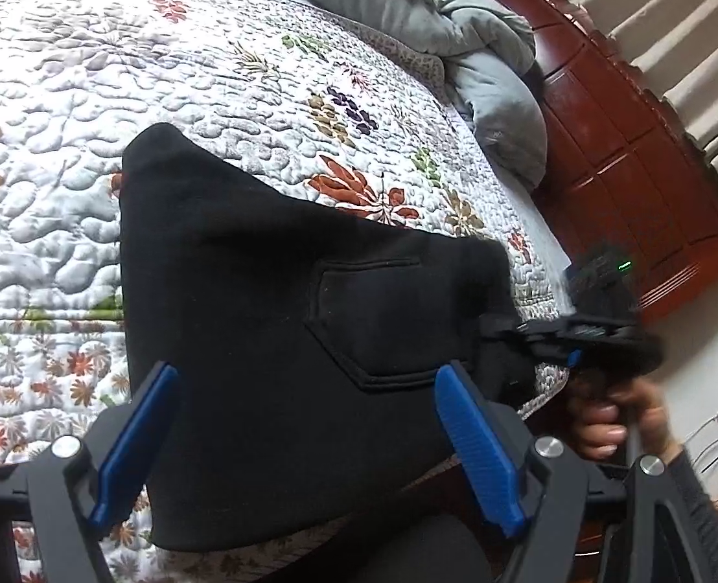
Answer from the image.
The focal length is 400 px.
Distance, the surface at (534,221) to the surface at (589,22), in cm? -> Approximately 84.1 centimeters
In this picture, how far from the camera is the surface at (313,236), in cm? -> Approximately 24.3 centimeters
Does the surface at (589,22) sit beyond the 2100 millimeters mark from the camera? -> No
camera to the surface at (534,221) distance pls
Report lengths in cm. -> Approximately 89.4 centimeters
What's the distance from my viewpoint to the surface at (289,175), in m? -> Approximately 0.327 meters
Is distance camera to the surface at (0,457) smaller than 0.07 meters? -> No
